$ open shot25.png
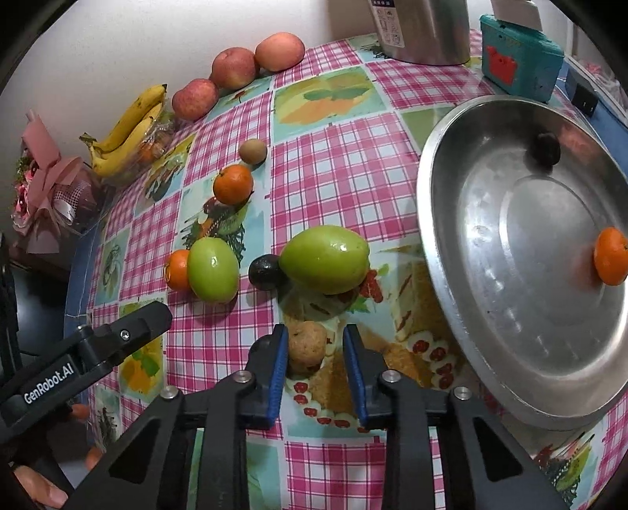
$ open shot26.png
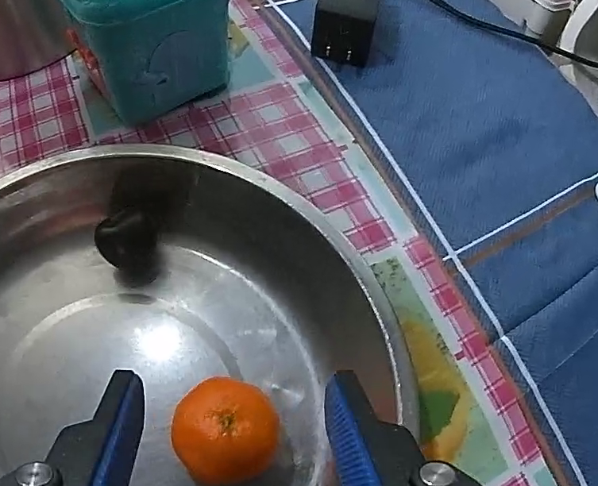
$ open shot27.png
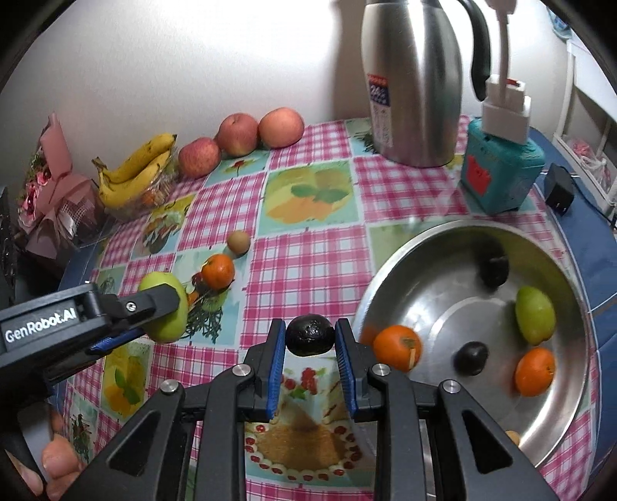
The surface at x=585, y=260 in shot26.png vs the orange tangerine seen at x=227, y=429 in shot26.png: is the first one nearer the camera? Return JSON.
{"result": false}
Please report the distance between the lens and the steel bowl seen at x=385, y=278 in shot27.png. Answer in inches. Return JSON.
{"result_in": 6.6}
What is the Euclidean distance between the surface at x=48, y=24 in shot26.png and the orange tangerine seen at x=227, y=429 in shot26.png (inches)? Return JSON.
{"result_in": 10.6}
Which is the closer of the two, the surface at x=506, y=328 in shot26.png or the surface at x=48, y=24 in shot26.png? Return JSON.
{"result": "surface at x=506, y=328 in shot26.png"}
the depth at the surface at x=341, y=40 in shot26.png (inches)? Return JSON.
{"result_in": 11.1}
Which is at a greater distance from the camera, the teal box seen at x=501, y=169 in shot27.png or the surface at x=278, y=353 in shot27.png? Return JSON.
{"result": "teal box seen at x=501, y=169 in shot27.png"}
